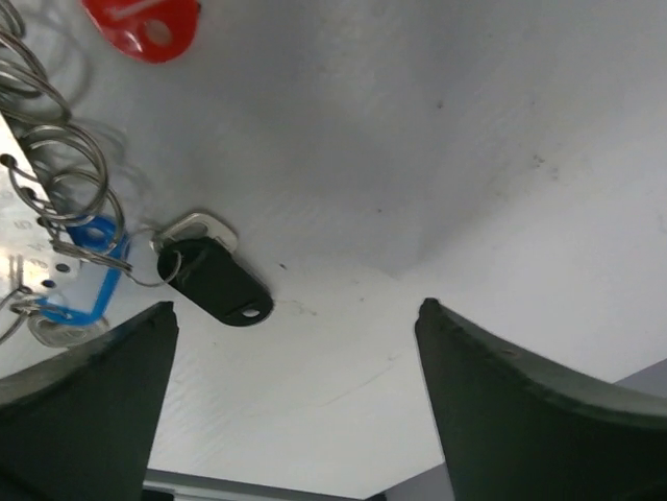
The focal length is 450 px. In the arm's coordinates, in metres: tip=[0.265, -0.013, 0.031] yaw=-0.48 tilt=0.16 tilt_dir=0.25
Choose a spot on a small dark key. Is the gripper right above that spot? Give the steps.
Small dark key: at (212, 281)
Spot straight below the gripper: (290, 269)
Gap right in the image ≈ -0.027 m
Gap up in the image ≈ 0.003 m
Image right, in the arm's axes = (cos(yaw), sin(yaw)) = (cos(-0.48), sin(-0.48)) = (0.887, -0.462)
Image up, in the arm's axes = (-sin(yaw), cos(yaw)) = (0.462, 0.887)
Move = gap right * image right + gap up * image up = -0.027 * (0.887, -0.462) + 0.003 * (0.462, 0.887) = (-0.023, 0.015) m
Goal = tip + move = (0.265, -0.013) + (-0.023, 0.015) = (0.242, 0.002) m
Distance to move = sqrt((-0.023)^2 + 0.015^2) = 0.027 m
Lined up (within 0.02 m)? 0.027 >= 0.02, so no
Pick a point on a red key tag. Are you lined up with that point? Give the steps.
Red key tag: at (150, 26)
Spot straight below the gripper: (290, 269)
Gap right in the image ≈ -0.029 m
Gap up in the image ≈ 0.085 m
Image right, in the arm's axes = (cos(yaw), sin(yaw)) = (cos(-0.48), sin(-0.48)) = (0.887, -0.462)
Image up, in the arm's axes = (-sin(yaw), cos(yaw)) = (0.462, 0.887)
Move = gap right * image right + gap up * image up = -0.029 * (0.887, -0.462) + 0.085 * (0.462, 0.887) = (0.014, 0.089) m
Goal = tip + move = (0.265, -0.013) + (0.014, 0.089) = (0.279, 0.076) m
Distance to move = sqrt(0.014^2 + 0.089^2) = 0.090 m
Lined up (within 0.02 m)? 0.090 >= 0.02, so no
